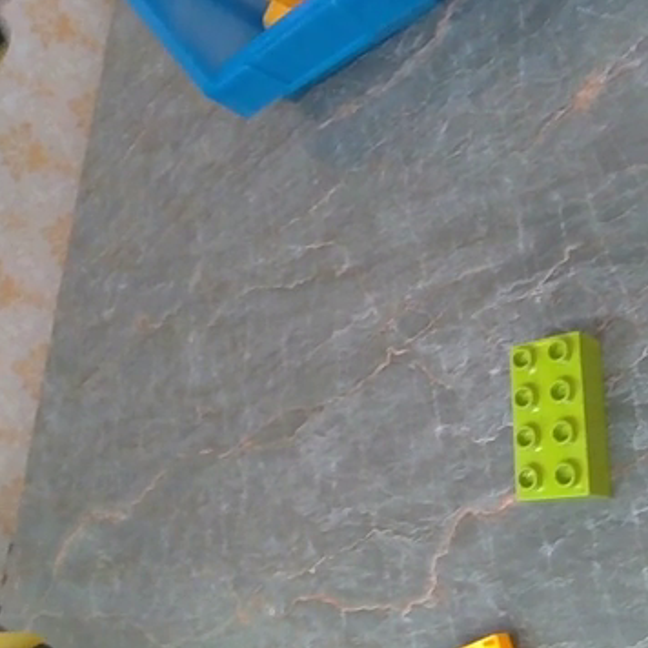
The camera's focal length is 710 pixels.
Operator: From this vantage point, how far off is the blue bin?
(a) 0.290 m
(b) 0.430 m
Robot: (b) 0.430 m
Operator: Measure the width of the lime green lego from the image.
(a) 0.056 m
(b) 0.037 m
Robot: (b) 0.037 m
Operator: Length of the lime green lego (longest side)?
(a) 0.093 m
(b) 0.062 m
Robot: (b) 0.062 m
